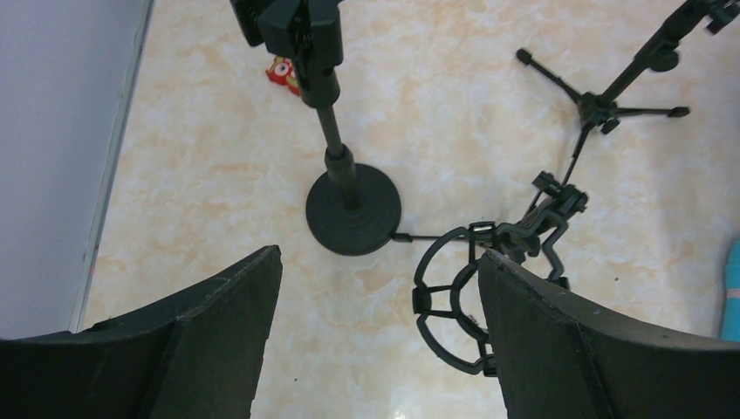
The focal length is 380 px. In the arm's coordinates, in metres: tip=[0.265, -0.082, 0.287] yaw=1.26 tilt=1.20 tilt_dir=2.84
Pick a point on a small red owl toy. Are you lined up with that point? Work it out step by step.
Small red owl toy: at (281, 73)
Going straight down, the gripper lands at: (383, 310)
Error right in the picture ~ -0.128 m
Error up in the picture ~ 0.291 m
Picture right, in the arm's axes = (cos(yaw), sin(yaw)) = (cos(1.26), sin(1.26)) = (0.306, 0.952)
Picture up, in the arm's axes = (-sin(yaw), cos(yaw)) = (-0.952, 0.306)
Move = error right * picture right + error up * picture up = -0.128 * (0.306, 0.952) + 0.291 * (-0.952, 0.306) = (-0.316, -0.033) m
Target = tip + move = (0.265, -0.082) + (-0.316, -0.033) = (-0.051, -0.115) m
Length of the move = sqrt((-0.316)**2 + (-0.033)**2) = 0.318 m
Lined up (within 0.02 m)? 0.318 >= 0.02, so no
